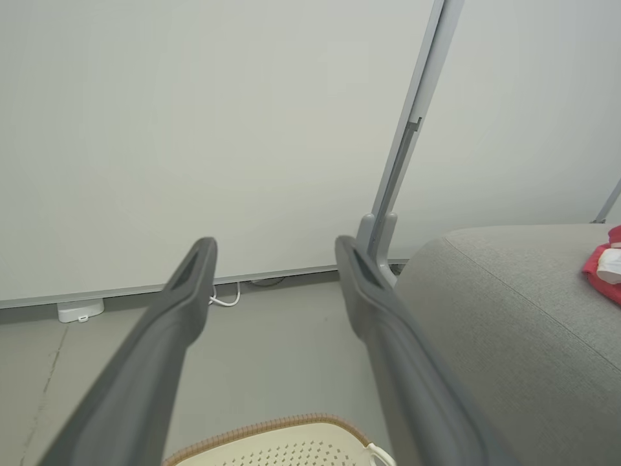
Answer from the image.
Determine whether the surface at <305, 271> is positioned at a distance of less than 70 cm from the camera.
No
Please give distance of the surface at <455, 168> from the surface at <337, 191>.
~376 mm
